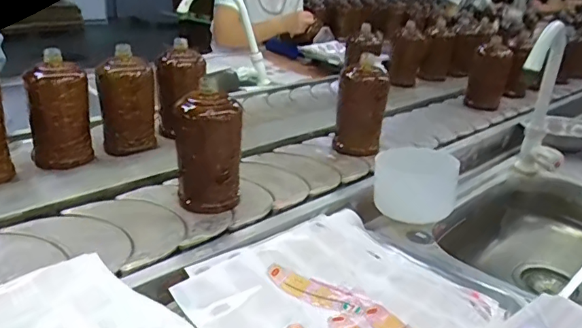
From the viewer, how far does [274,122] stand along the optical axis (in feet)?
3.846

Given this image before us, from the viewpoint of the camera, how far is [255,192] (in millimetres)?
772

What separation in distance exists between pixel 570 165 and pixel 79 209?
3.028 ft

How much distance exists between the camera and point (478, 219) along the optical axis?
1019 mm

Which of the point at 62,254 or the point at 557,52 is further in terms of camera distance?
the point at 557,52

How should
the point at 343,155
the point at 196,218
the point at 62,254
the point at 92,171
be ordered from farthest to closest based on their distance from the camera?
the point at 343,155 > the point at 92,171 > the point at 196,218 > the point at 62,254

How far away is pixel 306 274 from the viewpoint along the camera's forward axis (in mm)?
609

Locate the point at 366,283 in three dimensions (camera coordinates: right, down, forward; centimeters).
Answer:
(9.2, 14.6, 61.1)

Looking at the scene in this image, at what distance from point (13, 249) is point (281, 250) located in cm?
31.6

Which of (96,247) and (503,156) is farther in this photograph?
(503,156)

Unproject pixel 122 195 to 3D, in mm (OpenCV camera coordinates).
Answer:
(-247, 46, 730)

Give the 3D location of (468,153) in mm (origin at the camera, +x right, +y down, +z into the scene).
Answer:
(374, -22, 1054)

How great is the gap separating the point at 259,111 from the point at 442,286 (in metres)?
0.690

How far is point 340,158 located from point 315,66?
2.915 ft

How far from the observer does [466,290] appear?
1.932 feet

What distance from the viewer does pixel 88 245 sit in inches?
23.88

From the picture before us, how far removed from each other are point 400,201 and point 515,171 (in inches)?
14.37

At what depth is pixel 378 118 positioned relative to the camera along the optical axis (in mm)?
928

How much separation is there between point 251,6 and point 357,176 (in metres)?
1.254

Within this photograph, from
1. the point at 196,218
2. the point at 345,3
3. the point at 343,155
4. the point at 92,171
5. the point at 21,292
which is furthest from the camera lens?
the point at 345,3

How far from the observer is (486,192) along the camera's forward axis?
0.989m

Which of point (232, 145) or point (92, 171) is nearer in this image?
point (232, 145)

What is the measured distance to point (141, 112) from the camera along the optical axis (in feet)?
2.779
